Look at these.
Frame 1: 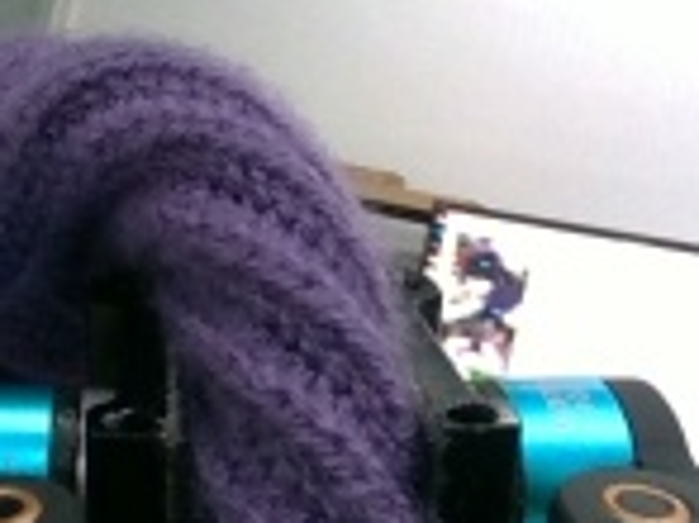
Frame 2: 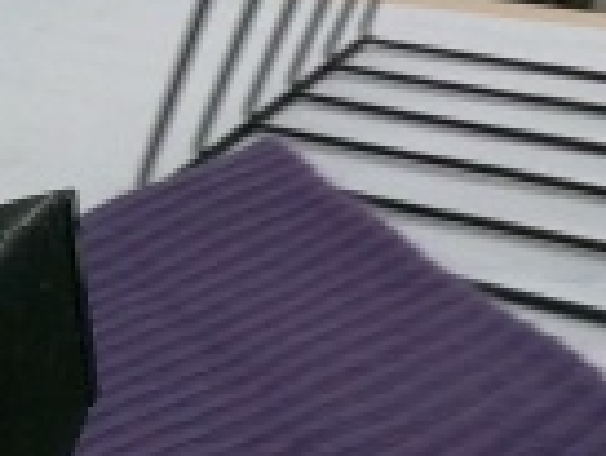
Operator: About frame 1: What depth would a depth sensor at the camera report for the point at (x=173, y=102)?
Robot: 9.0 centimetres
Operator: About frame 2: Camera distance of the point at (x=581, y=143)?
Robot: 32.7 centimetres
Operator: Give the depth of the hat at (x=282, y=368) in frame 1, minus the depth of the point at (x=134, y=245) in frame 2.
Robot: -16.4 centimetres
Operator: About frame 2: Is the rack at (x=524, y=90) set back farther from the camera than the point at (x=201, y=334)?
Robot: yes
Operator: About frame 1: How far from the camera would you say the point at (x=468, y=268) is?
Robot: 180.0 centimetres
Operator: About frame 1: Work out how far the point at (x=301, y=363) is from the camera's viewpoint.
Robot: 8.3 centimetres
